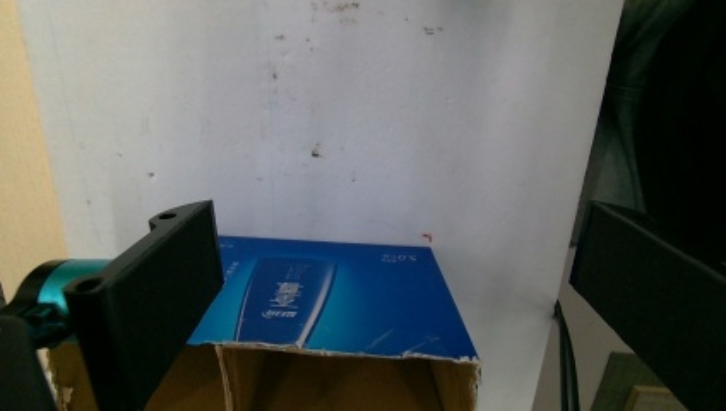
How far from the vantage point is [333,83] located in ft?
1.064

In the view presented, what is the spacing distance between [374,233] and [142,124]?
9.22 inches

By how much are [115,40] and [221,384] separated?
0.300 meters

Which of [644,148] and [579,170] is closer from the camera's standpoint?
[579,170]

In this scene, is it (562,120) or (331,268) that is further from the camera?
(562,120)

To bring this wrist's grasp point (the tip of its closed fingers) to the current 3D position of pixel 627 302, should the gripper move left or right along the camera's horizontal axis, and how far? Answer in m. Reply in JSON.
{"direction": "right", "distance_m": 0.050}

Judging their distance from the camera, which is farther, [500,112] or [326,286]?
[500,112]

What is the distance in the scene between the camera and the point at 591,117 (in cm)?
33.9

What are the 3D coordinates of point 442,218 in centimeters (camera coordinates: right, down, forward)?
(7.8, 1.2, 36.3)

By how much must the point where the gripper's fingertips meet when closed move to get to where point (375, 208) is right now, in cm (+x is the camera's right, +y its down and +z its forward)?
(0.3, -0.5, 24.5)

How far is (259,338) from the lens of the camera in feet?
0.718

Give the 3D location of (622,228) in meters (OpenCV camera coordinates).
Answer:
(0.059, 0.005, 0.084)

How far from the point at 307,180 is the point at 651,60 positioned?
1.309 ft

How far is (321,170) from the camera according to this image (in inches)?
13.67

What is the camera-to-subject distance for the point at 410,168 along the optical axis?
348 millimetres

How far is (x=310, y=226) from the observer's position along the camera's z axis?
36.3 cm

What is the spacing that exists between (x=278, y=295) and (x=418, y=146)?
180 mm

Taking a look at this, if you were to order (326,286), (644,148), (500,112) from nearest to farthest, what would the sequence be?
(326,286) < (500,112) < (644,148)

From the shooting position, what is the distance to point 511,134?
13.45 inches

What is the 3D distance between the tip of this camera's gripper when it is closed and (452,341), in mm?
146

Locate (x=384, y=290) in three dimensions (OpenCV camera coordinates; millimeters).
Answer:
(16, 65, 284)

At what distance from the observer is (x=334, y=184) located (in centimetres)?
35.1

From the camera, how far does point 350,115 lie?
1.092ft

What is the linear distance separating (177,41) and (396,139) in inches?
8.07

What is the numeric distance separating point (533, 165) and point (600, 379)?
1.246 metres

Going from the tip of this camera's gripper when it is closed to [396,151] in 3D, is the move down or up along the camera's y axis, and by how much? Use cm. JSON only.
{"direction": "up", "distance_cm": 5.7}

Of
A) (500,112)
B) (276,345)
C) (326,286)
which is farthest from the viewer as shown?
(500,112)
